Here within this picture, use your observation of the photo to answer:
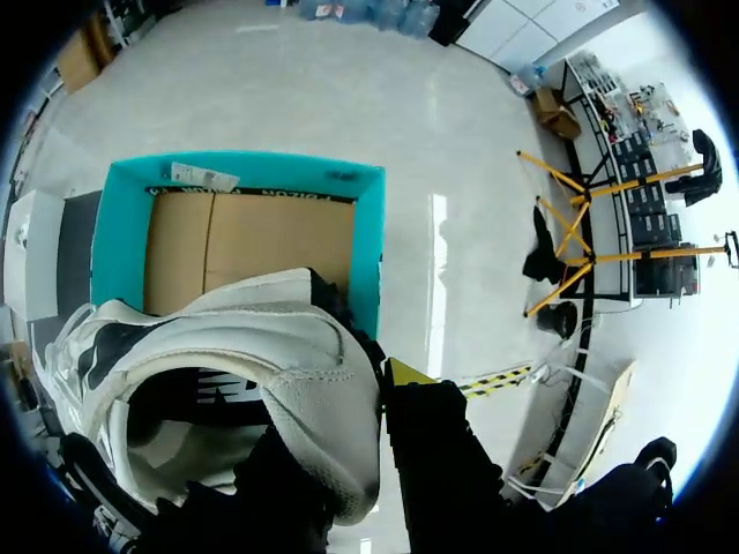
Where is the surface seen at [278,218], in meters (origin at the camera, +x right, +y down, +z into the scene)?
(-0.153, -0.089, 0.378)

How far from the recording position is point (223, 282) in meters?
0.350

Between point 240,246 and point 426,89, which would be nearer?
point 240,246

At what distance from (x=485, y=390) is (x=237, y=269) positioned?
1.676 metres

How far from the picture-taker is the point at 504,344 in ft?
4.826

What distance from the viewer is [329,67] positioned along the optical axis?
3.901ft

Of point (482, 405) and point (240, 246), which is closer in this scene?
point (240, 246)

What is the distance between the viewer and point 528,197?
1.582 metres

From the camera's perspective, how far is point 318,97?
3.835 ft

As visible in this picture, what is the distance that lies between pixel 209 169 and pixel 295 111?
3.951ft

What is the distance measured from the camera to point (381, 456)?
119.3 cm

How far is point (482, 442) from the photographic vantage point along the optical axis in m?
1.419

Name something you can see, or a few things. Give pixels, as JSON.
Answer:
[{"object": "teal box", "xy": [117, 231]}]

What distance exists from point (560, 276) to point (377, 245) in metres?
1.980

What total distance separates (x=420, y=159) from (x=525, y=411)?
2154 mm

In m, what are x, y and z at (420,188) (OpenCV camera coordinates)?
(0.283, -0.479, 1.326)

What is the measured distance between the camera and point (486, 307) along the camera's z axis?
1430mm

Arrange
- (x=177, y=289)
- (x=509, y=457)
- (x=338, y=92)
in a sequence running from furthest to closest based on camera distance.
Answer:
(x=509, y=457) > (x=338, y=92) > (x=177, y=289)
